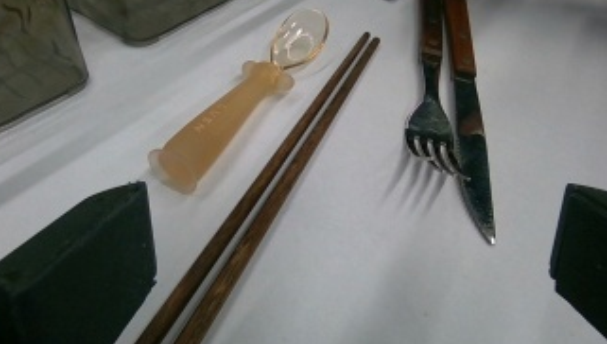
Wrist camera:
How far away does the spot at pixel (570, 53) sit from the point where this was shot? about 10.8 inches
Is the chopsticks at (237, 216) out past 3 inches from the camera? yes
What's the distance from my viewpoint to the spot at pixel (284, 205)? about 6.4 inches
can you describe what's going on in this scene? several eating utensils are laid out on a white surface, including a small spoon with a peach handle, a pair of brown chopsticks, and a fork and knife with wooden handles. dark gripper fingers poke in at the lower left and right, and there are some see-through greyish containers at the top left.
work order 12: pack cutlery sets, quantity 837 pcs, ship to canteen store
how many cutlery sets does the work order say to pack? 837 pcs
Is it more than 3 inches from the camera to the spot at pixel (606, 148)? yes
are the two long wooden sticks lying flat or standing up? lying flat
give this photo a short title assorted utensils on a white surface
